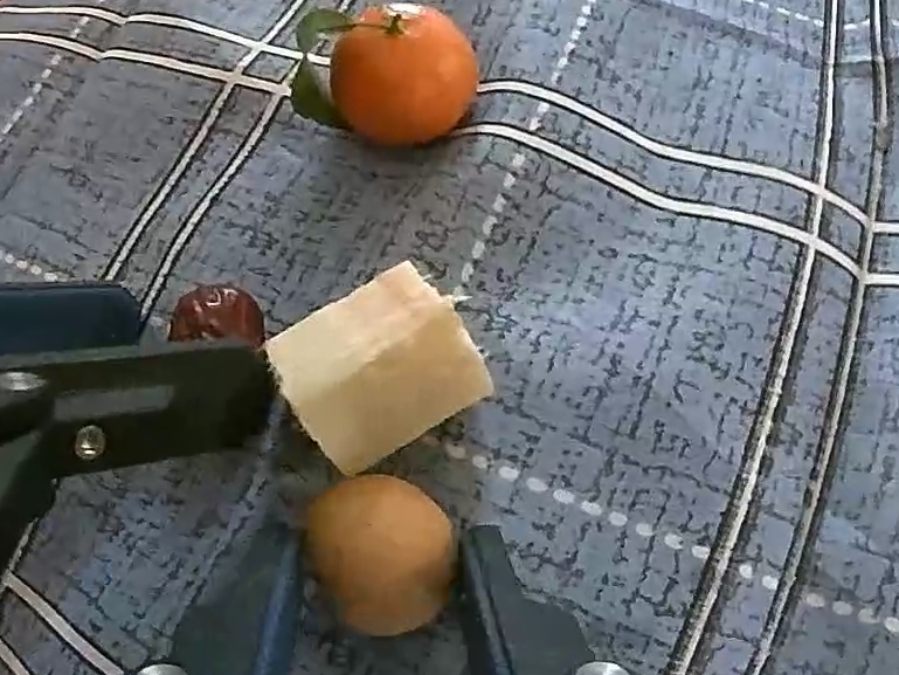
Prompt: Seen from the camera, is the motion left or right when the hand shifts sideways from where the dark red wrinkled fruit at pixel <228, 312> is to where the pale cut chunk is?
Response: right

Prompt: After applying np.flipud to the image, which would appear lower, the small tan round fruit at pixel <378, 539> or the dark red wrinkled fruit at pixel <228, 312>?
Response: the dark red wrinkled fruit

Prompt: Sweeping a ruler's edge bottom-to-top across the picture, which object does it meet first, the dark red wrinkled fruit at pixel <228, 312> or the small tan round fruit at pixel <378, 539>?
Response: the small tan round fruit

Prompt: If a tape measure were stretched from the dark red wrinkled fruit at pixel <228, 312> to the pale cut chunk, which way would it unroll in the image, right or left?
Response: right

